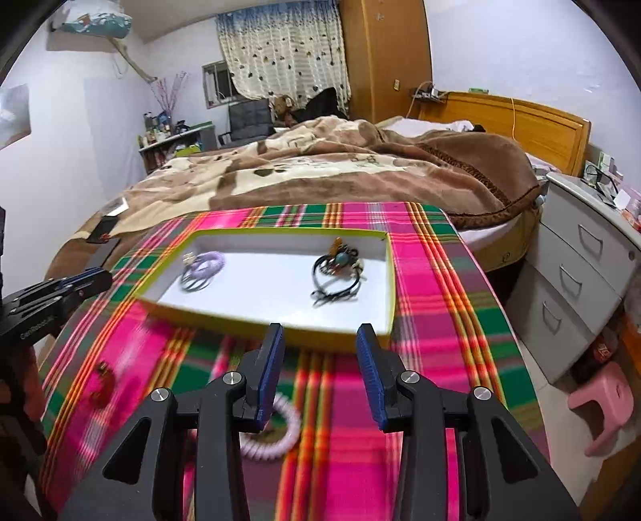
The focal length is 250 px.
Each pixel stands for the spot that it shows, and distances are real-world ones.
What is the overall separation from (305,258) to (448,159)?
76.3cm

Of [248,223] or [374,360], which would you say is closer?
[374,360]

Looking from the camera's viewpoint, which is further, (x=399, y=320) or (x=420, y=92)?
(x=420, y=92)

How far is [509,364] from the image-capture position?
6.30 inches

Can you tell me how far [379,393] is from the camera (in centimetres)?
7.3

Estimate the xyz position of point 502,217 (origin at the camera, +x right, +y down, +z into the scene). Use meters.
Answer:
(0.505, -0.142, 0.529)

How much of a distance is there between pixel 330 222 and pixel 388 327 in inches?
9.42

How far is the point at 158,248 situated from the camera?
1.241 feet

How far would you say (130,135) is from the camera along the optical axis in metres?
1.582

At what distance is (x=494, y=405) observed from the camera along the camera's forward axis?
5.5 cm

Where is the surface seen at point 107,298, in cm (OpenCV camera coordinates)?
(-32.7, 4.6, 27.6)

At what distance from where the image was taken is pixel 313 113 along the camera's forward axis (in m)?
2.076

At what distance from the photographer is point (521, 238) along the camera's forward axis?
579mm

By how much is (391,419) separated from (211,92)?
3.008 m

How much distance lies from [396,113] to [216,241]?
76.24 inches

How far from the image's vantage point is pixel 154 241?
15.76 inches

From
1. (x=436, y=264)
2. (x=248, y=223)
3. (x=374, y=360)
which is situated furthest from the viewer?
(x=248, y=223)
